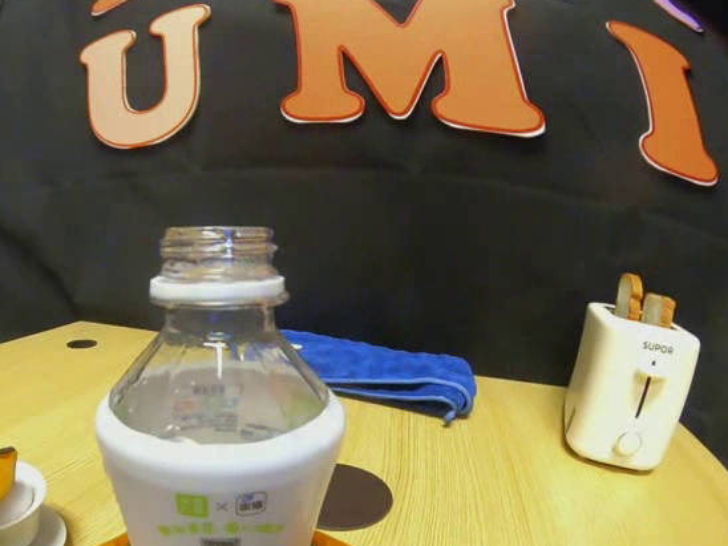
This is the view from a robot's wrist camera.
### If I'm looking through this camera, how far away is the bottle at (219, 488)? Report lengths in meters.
Looks like 0.068 m.

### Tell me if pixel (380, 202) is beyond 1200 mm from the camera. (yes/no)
No.

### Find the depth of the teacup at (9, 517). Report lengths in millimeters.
I'd estimate 129 mm.

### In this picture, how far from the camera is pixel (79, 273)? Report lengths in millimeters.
Roughly 632 mm.

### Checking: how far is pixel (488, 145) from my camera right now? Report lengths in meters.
Pixel (488, 145) sits about 0.486 m away.

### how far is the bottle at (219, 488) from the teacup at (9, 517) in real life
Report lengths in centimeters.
Best guess: 19.0 cm.

